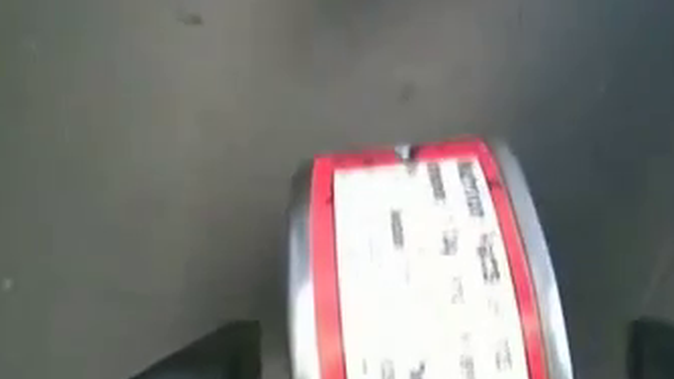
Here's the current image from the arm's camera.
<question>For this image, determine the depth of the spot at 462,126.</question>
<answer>0.158 m</answer>
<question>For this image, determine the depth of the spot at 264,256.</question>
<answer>0.158 m</answer>
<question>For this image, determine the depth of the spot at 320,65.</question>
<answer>0.160 m</answer>
